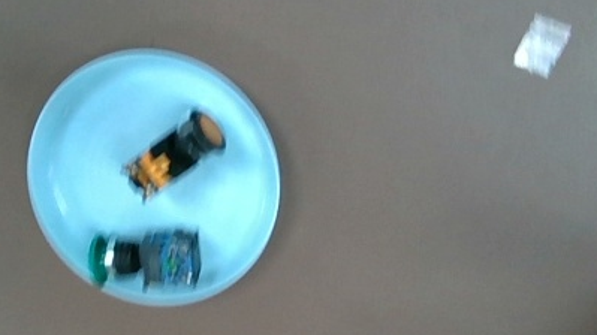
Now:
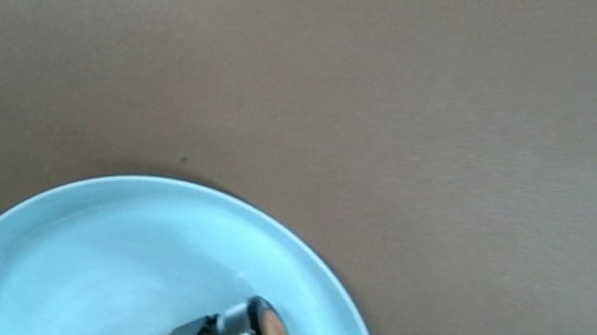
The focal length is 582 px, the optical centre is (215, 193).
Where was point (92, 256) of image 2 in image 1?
[117, 101]
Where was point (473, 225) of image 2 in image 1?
[325, 58]
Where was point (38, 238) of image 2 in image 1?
[86, 93]
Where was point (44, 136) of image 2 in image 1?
[82, 35]
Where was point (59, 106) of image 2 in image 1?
[88, 16]
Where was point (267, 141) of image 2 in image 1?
[205, 23]
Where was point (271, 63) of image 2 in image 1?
out of view
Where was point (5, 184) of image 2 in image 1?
[65, 65]
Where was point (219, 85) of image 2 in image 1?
out of view
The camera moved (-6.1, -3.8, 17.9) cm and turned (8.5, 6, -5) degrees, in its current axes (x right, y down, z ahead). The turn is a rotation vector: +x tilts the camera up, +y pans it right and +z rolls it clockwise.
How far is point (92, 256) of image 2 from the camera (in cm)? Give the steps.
Match in image 1: (117, 101)
Lens distortion: small
Corrected for the turn = (117, 101) rotated by (-8.5, -6, 5) degrees = (60, 176)
Parallax in y = 176 - 256 = -80 px
Pixels from centre = 176 - 193 = -17 px
Depth = (focal length · move down - pixels from centre · move ahead) / parallax = (582 · (-3.8) - (-17) · 17.9) / (-80) = (-2211.6 - (-304.3)) / (-80) = -1907.3 / (-80) = 23.8 cm
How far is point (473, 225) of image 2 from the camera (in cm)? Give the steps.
Match in image 1: (325, 58)
Lens distortion: small
Corrected for the turn = (325, 58) rotated by (-8.5, -6, 5) degrees = (268, 155)
Parallax in x = 268 - 473 = -205 px
Pixels from centre = 268 - 215 = 53 px
Depth = (focal length · move right - pixels from centre · move ahead) / parallax = (582 · (-6.1) - 53 · 17.9) / (-205) = (-3550.2 - 948.7) / (-205) = -4498.9 / (-205) = 21.9 cm
